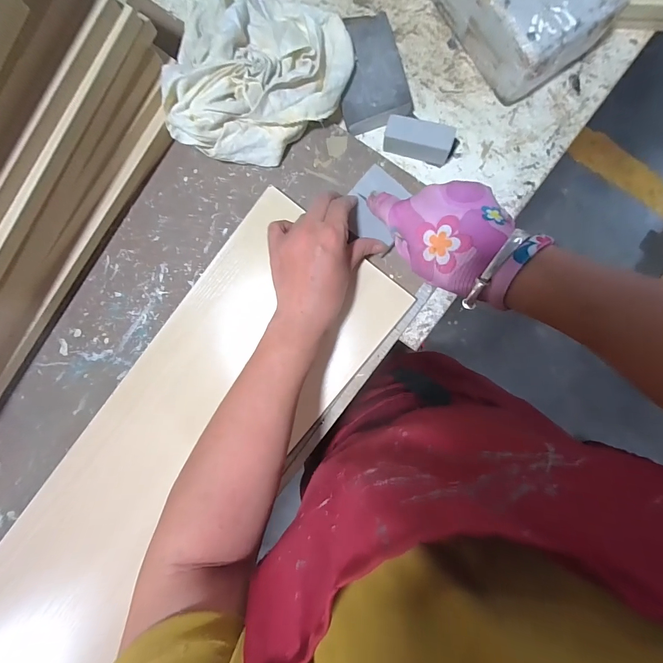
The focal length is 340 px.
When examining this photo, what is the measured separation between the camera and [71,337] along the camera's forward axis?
396 mm

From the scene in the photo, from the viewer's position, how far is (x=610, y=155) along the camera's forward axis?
1.214m

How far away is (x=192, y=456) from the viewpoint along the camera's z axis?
10.39 inches

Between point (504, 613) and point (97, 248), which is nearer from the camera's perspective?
point (504, 613)

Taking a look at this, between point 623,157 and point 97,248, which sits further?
point 623,157

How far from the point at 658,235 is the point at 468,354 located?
2.493ft

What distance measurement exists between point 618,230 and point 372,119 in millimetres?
1315

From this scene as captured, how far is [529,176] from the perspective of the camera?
0.377m

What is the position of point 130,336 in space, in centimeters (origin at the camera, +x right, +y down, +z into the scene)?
(-23.8, 0.5, 39.4)

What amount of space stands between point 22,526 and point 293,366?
16.64 inches

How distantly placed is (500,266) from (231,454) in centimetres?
23.0

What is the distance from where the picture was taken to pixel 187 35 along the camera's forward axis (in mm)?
345

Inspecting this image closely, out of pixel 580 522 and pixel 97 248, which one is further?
pixel 97 248

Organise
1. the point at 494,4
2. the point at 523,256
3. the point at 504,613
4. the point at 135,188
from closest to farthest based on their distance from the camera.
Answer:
1. the point at 504,613
2. the point at 523,256
3. the point at 494,4
4. the point at 135,188

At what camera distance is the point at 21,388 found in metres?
0.408

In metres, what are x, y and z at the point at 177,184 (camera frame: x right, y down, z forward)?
(-0.177, -0.168, 0.385)

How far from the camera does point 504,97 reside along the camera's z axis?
1.198 ft

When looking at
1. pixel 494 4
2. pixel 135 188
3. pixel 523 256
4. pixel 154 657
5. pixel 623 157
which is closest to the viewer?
pixel 154 657

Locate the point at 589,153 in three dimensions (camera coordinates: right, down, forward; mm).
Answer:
(895, -620, 1218)

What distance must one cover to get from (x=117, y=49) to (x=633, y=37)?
50.9 centimetres

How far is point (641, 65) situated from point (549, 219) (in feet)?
1.705

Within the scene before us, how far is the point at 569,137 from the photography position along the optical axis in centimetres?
37.4

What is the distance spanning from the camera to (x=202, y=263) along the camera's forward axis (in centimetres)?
38.6
